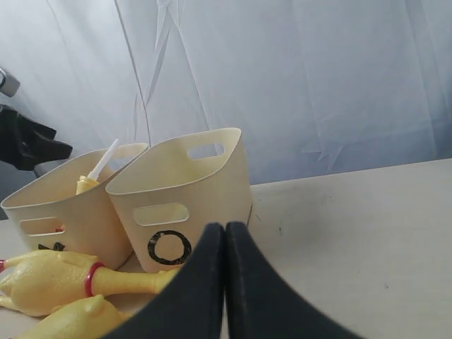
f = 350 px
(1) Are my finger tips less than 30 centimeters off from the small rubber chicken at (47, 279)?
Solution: no
